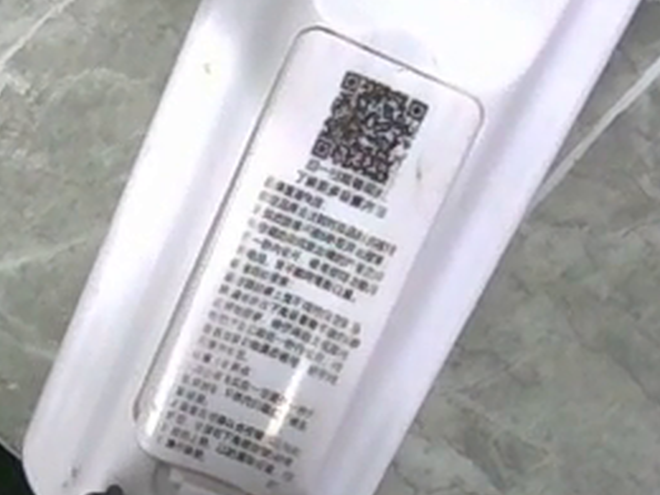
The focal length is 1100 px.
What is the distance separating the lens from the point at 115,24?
15.3 cm

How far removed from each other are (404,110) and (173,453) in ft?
0.172

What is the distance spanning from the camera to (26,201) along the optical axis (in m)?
0.159

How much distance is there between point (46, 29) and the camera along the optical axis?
0.502ft

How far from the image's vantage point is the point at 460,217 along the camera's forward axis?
13.9cm

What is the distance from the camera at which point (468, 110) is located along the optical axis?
0.439 feet

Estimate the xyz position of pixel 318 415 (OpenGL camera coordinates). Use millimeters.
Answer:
(-2, -22, -142)

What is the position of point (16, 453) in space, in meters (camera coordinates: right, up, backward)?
(-0.050, -0.033, -0.169)

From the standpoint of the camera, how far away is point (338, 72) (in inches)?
5.19

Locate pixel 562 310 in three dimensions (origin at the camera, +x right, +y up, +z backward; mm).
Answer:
(34, -10, -165)

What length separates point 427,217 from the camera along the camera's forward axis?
5.40 inches

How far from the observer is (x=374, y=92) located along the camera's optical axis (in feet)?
0.435

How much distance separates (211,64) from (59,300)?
0.157 feet

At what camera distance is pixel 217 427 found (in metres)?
0.141
